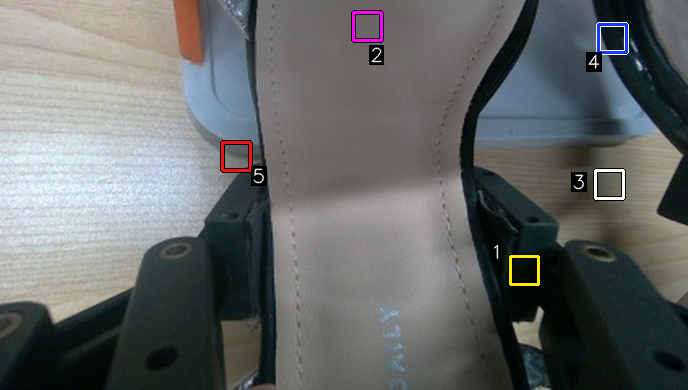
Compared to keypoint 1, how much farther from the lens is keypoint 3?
111 mm
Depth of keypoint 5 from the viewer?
131 mm
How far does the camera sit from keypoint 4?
121 mm
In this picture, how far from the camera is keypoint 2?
85 mm
